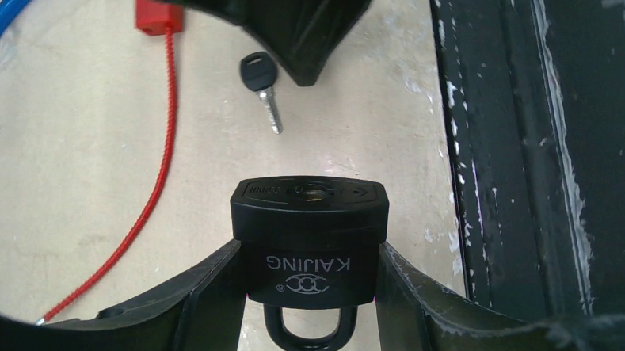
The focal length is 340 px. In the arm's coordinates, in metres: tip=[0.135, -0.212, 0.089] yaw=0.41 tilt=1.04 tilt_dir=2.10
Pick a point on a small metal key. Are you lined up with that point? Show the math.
Small metal key: at (258, 65)
Spot straight below the gripper: (311, 248)
Gap right in the image ≈ -0.059 m
Gap up in the image ≈ 0.135 m
Image right, in the arm's axes = (cos(yaw), sin(yaw)) = (cos(0.41), sin(0.41)) = (0.917, 0.399)
Image up, in the arm's axes = (-sin(yaw), cos(yaw)) = (-0.399, 0.917)
Move = gap right * image right + gap up * image up = -0.059 * (0.917, 0.399) + 0.135 * (-0.399, 0.917) = (-0.108, 0.100) m
New position = tip + move = (0.135, -0.212) + (-0.108, 0.100) = (0.027, -0.112) m
Distance to move = sqrt((-0.108)^2 + 0.100^2) = 0.147 m
Lined up (within 0.02 m)? 0.147 >= 0.02, so no
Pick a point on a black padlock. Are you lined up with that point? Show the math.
Black padlock: at (309, 221)
Spot straight below the gripper: (311, 248)
Gap right in the image ≈ 0.009 m
Gap up in the image ≈ 0.007 m
Image right, in the arm's axes = (cos(yaw), sin(yaw)) = (cos(0.41), sin(0.41)) = (0.917, 0.399)
Image up, in the arm's axes = (-sin(yaw), cos(yaw)) = (-0.399, 0.917)
Move = gap right * image right + gap up * image up = 0.009 * (0.917, 0.399) + 0.007 * (-0.399, 0.917) = (0.005, 0.010) m
New position = tip + move = (0.135, -0.212) + (0.005, 0.010) = (0.140, -0.202) m
Distance to move = sqrt(0.005^2 + 0.010^2) = 0.011 m
Lined up (within 0.02 m)? 0.011 < 0.02, so yes
